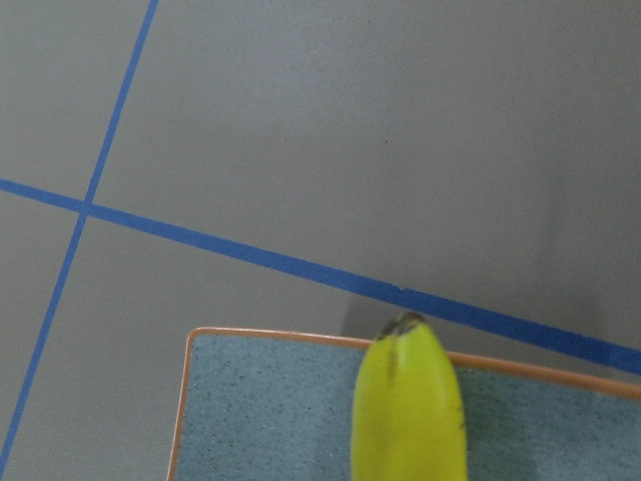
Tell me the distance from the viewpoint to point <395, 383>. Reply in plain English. 5.8 in.
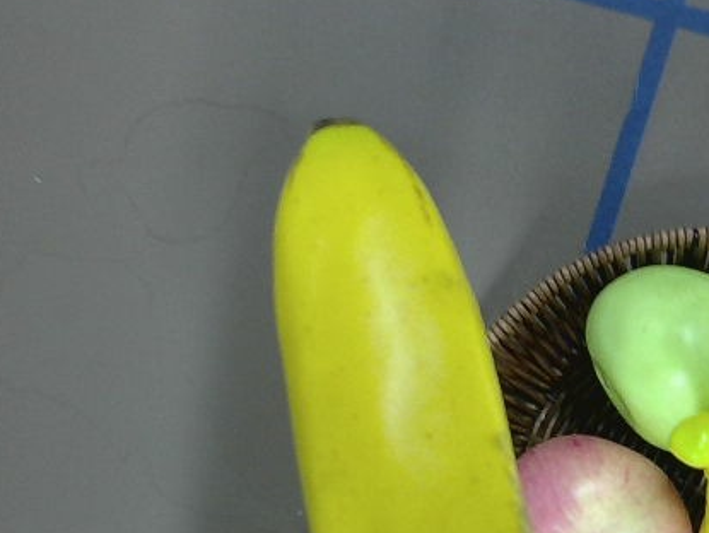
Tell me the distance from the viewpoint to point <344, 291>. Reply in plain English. 5.7 in.
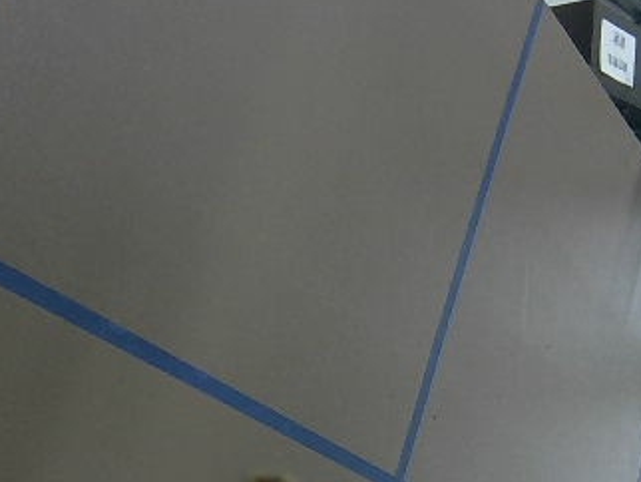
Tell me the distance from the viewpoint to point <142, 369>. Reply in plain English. 17.8 in.
